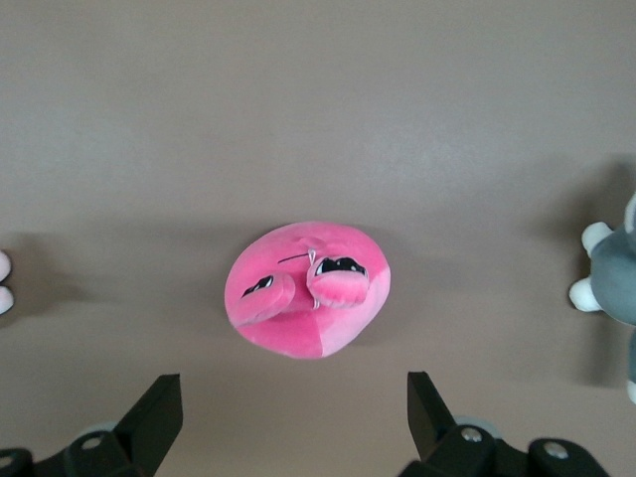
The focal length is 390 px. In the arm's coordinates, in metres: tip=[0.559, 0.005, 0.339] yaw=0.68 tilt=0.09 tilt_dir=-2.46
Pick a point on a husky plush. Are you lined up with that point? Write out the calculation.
Husky plush: at (615, 288)
Spot straight below the gripper: (323, 289)
Gap right in the image ≈ 0.311 m
Gap up in the image ≈ -0.025 m
Image right, in the arm's axes = (cos(yaw), sin(yaw)) = (cos(0.68), sin(0.68)) = (0.778, 0.629)
Image up, in the arm's axes = (-sin(yaw), cos(yaw)) = (-0.629, 0.778)
Move = gap right × image right + gap up × image up = 0.311 × (0.778, 0.629) + (-0.025) × (-0.629, 0.778) = (0.258, 0.176) m
Target = tip + move = (0.559, 0.005) + (0.258, 0.176) = (0.817, 0.181) m
Length of the move = √(0.258² + 0.176²) = 0.312 m
Lined up (within 0.02 m)? 0.312 ≥ 0.02, so no
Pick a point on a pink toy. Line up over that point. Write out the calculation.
Pink toy: at (309, 291)
Spot straight below the gripper: (323, 289)
Gap right in the image ≈ -0.015 m
Gap up in the image ≈ -0.009 m
Image right, in the arm's axes = (cos(yaw), sin(yaw)) = (cos(0.68), sin(0.68)) = (0.778, 0.629)
Image up, in the arm's axes = (-sin(yaw), cos(yaw)) = (-0.629, 0.778)
Move = gap right × image right + gap up × image up = -0.015 × (0.778, 0.629) + (-0.009) × (-0.629, 0.778) = (-0.006, -0.016) m
Target = tip + move = (0.559, 0.005) + (-0.006, -0.016) = (0.553, -0.011) m
Length of the move = √((-0.006)² + (-0.016)²) = 0.017 m
Lined up to begin with (within 0.02 m)? 0.017 < 0.02, so yes
